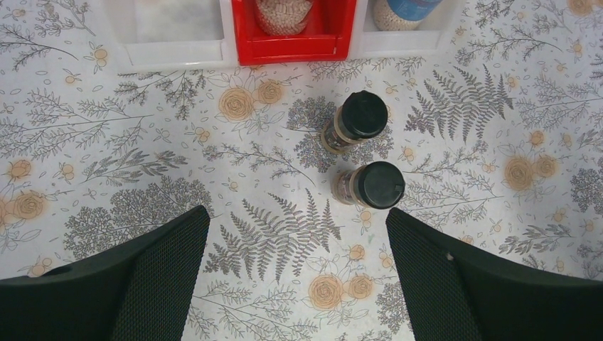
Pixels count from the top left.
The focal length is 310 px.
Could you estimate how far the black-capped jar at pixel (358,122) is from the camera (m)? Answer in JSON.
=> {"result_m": 0.257}
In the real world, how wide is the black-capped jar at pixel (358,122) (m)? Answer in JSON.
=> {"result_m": 0.036}
